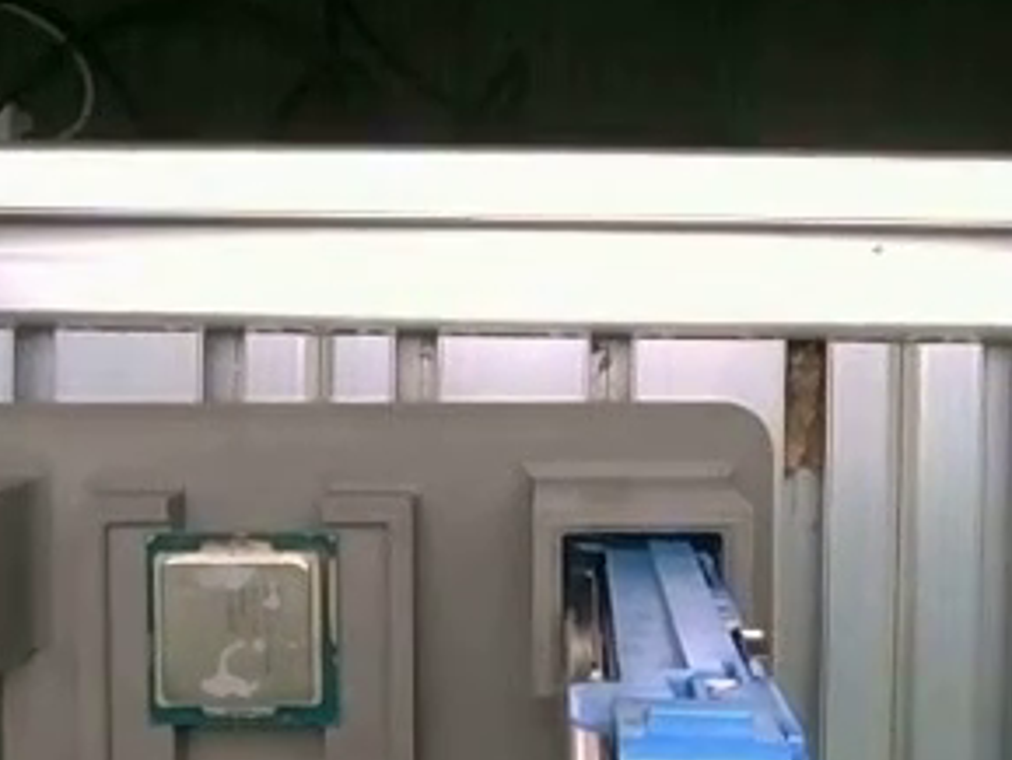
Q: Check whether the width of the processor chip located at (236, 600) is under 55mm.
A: yes
